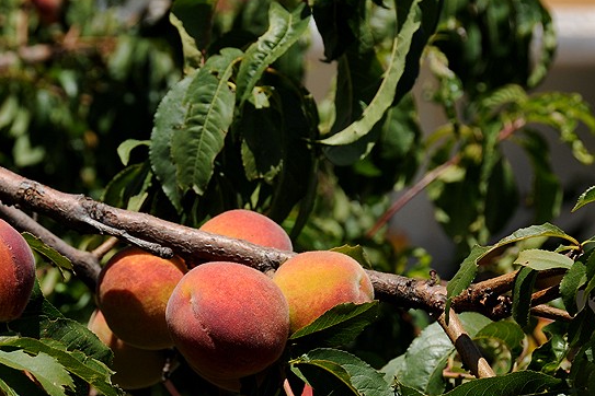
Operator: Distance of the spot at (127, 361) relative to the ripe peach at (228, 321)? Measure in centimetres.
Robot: About 14.1 cm.
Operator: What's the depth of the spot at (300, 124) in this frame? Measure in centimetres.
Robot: About 102.4 cm.
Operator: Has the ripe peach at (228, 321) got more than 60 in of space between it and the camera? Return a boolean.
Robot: False
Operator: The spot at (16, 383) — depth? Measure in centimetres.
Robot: About 79.8 cm.
